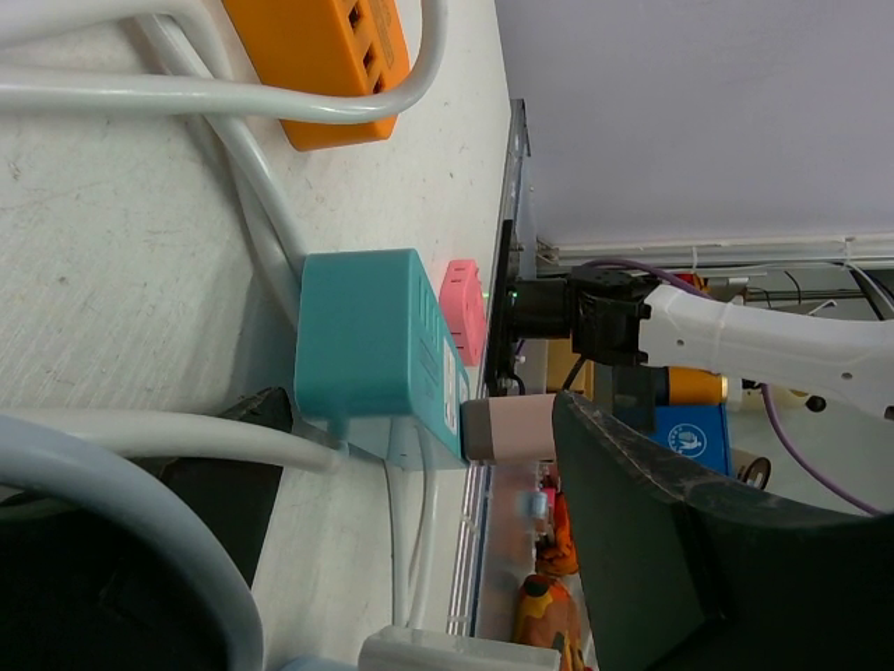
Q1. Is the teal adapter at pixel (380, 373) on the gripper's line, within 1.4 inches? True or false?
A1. true

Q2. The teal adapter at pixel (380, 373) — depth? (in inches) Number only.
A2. 5.5

